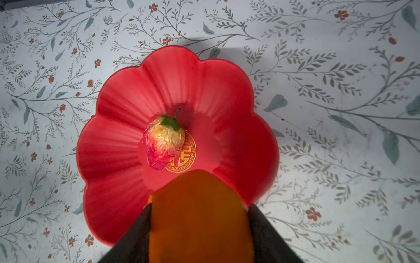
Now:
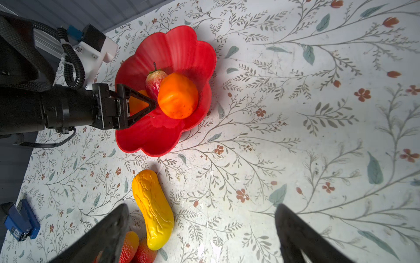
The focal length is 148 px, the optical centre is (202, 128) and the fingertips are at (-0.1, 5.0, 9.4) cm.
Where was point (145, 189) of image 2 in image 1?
out of view
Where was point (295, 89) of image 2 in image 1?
[367, 194]
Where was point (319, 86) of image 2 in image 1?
[401, 201]
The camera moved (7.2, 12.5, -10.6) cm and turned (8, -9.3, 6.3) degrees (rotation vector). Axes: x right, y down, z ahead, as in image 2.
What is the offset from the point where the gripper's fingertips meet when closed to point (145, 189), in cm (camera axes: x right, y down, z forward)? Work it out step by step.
In image 1: out of view, so can't triangulate
Depth ~ 24.9 cm
Right of the camera ~ -9.7 cm
Down from the camera ~ 9.7 cm
Offset = (right, down, depth) - fingertips = (-9.7, 9.7, 24.9) - (-0.1, 5.0, 9.4) = (-9.6, 4.7, 15.5) cm
If I closed now, would that point be between the fingertips? no
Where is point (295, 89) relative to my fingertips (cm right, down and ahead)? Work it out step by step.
In image 1: (367, 194)
Lens distortion: small
With the camera's turn undone = (367, 194) rotated by (-8, 9.3, -6.3) degrees = (463, 215)
Disparity in x = 463 - 295 = 168 px
Pixels from centre = 463 - 202 = 261 px
Depth = (focal length * move right - pixels from centre * move ahead) / disparity = (148 * 7.2 - 261 * (-10.6)) / 168 = (1065.6 - (-2766.6)) / 168 = 3832.2 / 168 = 22.8 cm
Right of the camera ~ 14.5 cm
Down from the camera ~ -5.7 cm
Offset = (right, down, depth) - fingertips = (14.5, -5.7, 22.8) - (-0.1, 5.0, 9.4) = (14.6, -10.7, 13.4) cm
If I closed now, would that point be between the fingertips? no
